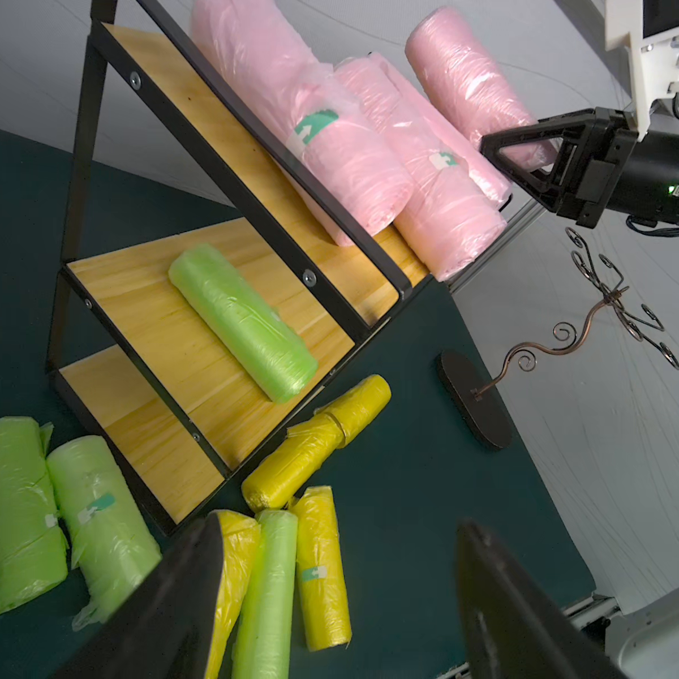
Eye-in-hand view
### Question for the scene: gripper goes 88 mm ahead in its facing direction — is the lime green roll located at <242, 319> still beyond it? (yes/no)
Yes

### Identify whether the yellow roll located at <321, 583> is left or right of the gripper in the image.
Easy: left.

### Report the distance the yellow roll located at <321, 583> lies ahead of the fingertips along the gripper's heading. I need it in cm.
17.5 cm from the fingertips.

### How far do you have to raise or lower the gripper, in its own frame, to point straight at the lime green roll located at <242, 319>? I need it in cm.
It's 4.5 cm down in the gripper's frame.

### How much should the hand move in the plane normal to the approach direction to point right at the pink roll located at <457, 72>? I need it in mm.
The gripper should go 91 mm to the right and 120 mm up.

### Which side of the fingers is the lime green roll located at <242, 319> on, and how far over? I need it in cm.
Maybe 7.9 cm to the left.

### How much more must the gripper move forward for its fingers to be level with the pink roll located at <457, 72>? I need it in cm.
Around 28.3 cm forward.

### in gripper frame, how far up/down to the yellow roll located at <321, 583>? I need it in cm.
Go 30.8 cm down.

